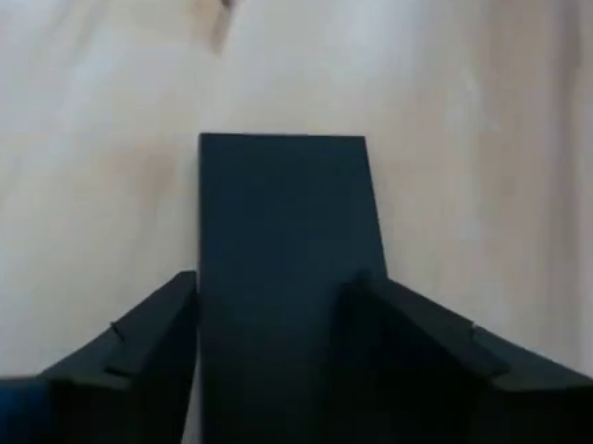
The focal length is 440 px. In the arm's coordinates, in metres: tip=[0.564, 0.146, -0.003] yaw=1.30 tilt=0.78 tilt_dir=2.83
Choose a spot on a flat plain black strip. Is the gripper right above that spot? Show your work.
Flat plain black strip: pixel (284, 252)
Spot straight below the gripper: (283, 296)
Gap right in the image ≈ 0.000 m
Gap up in the image ≈ 0.009 m
Image right, in the arm's axes = (cos(yaw), sin(yaw)) = (cos(1.30), sin(1.30)) = (0.267, 0.964)
Image up, in the arm's axes = (-sin(yaw), cos(yaw)) = (-0.964, 0.267)
Move = gap right × image right + gap up × image up = 0.000 × (0.267, 0.964) + 0.009 × (-0.964, 0.267) = (-0.009, 0.002) m
Goal = tip + move = (0.564, 0.146) + (-0.009, 0.002) = (0.555, 0.148) m
Distance to move = √((-0.009)² + 0.002²) = 0.009 m
Lined up (within 0.02 m)? 0.009 < 0.02, so yes
